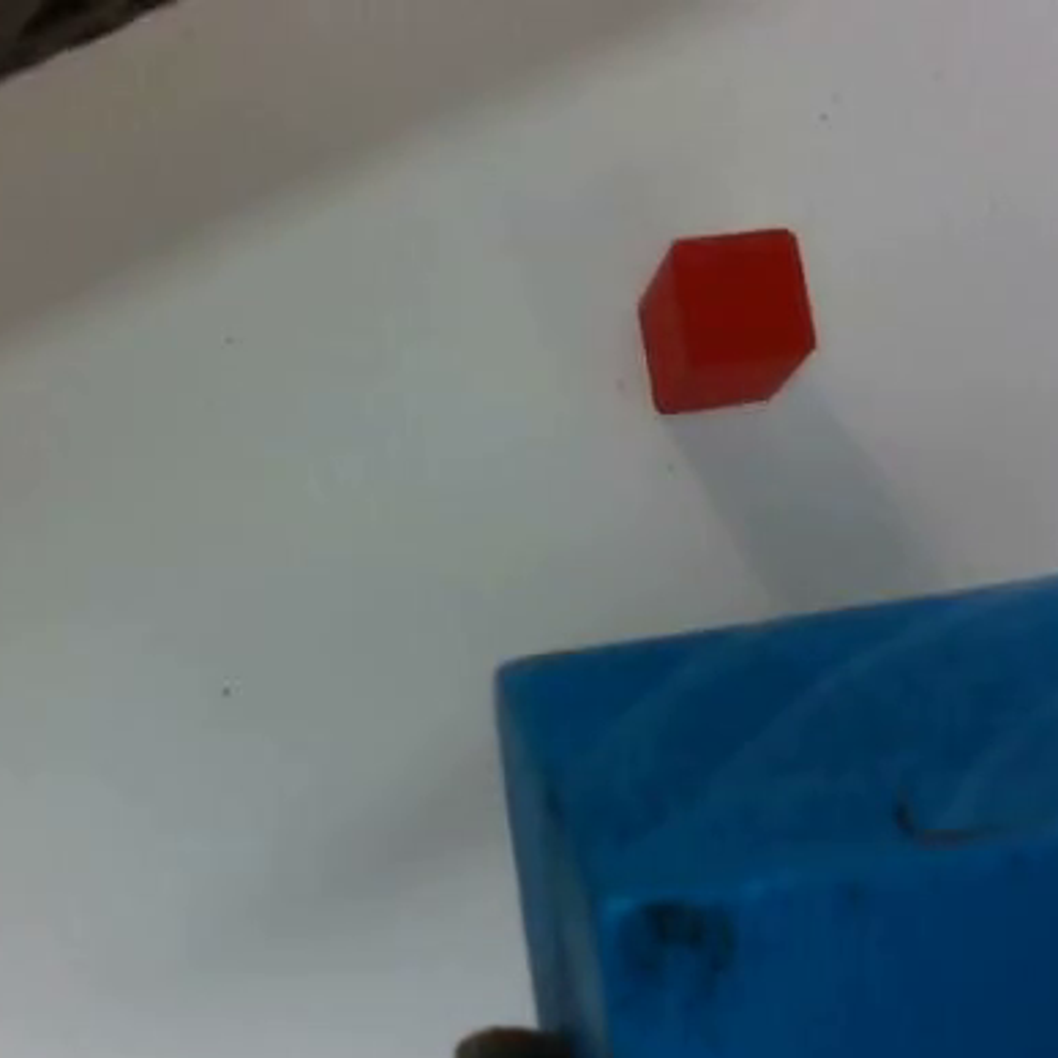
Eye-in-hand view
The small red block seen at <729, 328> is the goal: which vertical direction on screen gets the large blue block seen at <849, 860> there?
Up
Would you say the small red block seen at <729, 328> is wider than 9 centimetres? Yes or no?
No
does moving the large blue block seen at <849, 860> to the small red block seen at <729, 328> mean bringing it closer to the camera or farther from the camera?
Farther
